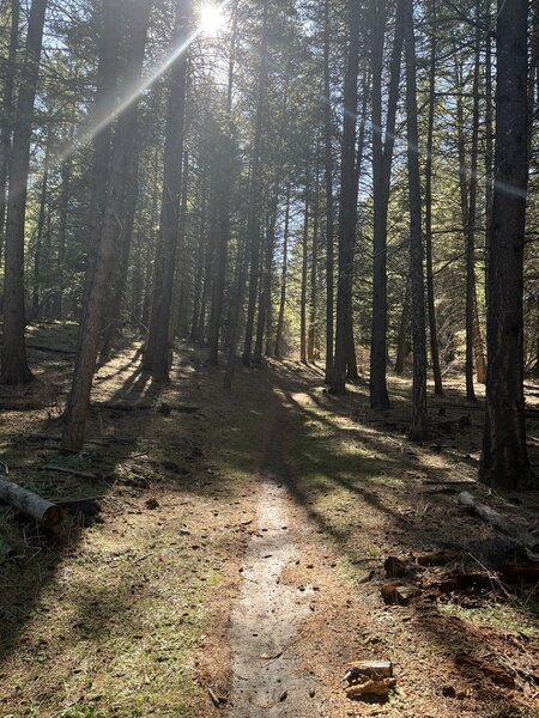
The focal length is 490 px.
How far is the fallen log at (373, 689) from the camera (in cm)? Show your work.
Edges: (345, 689), (394, 686)
Physical size ~ 35.4 cm
Size in the image = sqrt((394 - 345)**2 + (689 - 686)**2) = 49 px
Depth = focal length * physical size / size in the image = 490 * 35.4 / 49 = 354.0 cm
